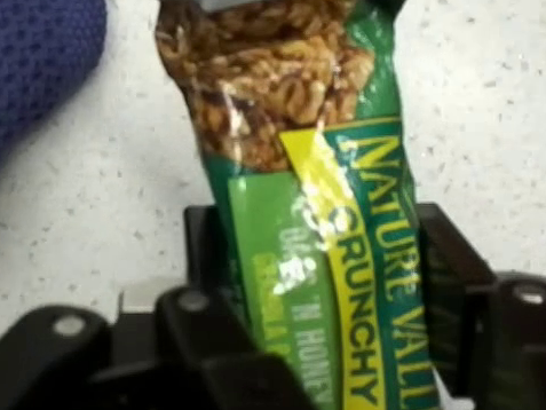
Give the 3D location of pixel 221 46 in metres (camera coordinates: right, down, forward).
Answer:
(-0.010, -0.031, 0.160)

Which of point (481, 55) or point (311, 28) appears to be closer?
point (311, 28)

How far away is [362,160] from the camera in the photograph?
0.161m

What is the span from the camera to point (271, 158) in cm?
15.8

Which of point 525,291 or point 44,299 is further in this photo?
point 44,299

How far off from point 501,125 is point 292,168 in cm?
13.9

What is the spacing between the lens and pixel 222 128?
6.21 inches

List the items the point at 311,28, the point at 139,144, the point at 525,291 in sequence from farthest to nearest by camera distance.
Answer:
1. the point at 139,144
2. the point at 311,28
3. the point at 525,291

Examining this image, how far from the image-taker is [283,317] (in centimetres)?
15.6

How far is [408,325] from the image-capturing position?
0.162m

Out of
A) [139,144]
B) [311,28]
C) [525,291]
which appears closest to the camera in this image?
[525,291]

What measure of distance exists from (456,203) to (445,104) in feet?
0.104

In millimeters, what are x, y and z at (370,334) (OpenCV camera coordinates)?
(17, 24, 159)

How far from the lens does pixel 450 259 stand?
152 millimetres

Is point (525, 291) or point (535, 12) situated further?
point (535, 12)

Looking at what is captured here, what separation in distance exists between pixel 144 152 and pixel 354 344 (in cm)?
12.9

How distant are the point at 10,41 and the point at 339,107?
0.368 feet

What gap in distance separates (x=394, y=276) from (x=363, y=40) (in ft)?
0.149

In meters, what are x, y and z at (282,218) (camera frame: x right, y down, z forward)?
(0.001, 0.002, 0.158)

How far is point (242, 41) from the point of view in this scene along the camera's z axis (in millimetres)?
160

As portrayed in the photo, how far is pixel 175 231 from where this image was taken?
27.0 cm

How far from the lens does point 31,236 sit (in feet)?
0.871

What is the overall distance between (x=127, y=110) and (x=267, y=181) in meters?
0.119
